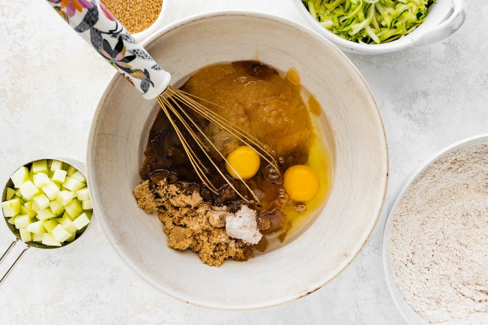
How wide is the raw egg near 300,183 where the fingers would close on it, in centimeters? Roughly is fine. About 4 centimeters.
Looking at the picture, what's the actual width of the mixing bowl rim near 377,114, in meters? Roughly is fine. Around 0.27 meters, I'd say.
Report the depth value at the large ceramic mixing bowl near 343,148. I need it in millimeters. Around 513 millimeters.
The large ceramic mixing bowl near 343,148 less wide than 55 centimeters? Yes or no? Yes
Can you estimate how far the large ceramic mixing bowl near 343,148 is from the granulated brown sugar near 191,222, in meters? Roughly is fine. I get 0.17 meters.
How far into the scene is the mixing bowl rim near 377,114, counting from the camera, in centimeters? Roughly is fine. The depth is 46 centimeters.
